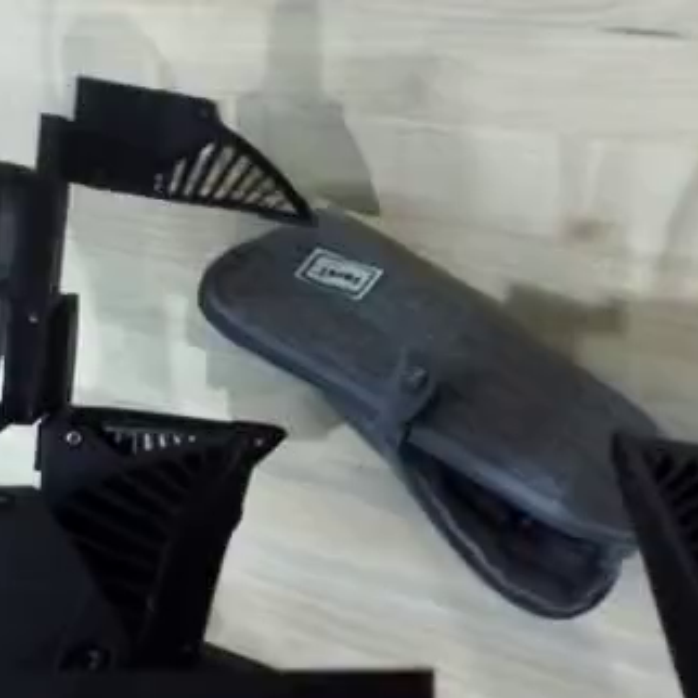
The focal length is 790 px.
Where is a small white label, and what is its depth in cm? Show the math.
Position in the image: (334, 272)
Edges: (304, 260), (373, 286)
Size in the image = √((373 − 304)² + (286 − 260)²) = 74 px
Real size ≈ 3.5 cm
Depth = focal length × real size / size in the image = 790 × 3.5 / 74 = 37.4 cm
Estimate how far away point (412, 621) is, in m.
0.447
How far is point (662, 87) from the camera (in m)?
0.334
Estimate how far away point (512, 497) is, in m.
0.302
